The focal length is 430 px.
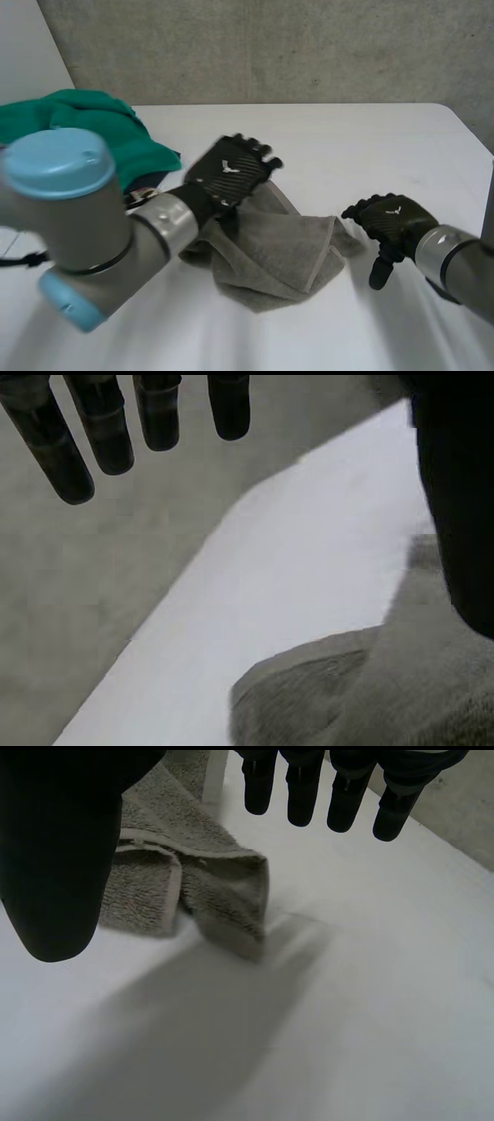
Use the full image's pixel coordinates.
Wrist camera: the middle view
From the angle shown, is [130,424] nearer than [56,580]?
No

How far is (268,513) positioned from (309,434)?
1.979 feet

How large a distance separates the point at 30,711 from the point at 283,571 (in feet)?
1.342

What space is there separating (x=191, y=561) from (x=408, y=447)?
0.455 meters

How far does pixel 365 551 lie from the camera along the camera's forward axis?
0.429 m

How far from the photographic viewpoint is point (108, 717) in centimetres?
53.5

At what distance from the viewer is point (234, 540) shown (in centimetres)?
74.9

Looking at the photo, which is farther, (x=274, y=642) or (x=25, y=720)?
(x=25, y=720)

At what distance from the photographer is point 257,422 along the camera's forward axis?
3.643 feet

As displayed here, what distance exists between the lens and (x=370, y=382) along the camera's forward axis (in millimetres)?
1622

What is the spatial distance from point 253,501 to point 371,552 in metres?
0.489

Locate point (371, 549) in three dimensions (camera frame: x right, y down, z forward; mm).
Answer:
(121, -10, 423)

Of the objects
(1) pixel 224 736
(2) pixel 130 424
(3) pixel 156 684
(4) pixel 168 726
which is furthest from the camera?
(2) pixel 130 424

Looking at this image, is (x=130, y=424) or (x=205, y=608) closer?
(x=205, y=608)

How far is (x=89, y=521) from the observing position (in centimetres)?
73.0

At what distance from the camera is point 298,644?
1.249 ft

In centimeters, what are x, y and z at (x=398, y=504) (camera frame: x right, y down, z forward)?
(15.7, -5.7, 45.7)

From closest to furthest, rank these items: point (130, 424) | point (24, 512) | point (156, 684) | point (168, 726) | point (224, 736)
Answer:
point (224, 736) < point (168, 726) < point (156, 684) < point (24, 512) < point (130, 424)

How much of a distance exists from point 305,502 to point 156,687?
13.46 inches

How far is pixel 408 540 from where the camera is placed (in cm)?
39.2

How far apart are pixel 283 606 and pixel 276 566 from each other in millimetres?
103

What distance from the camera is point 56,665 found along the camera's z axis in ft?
2.073

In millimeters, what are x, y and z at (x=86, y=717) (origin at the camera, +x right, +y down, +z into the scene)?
(-227, 220, 591)
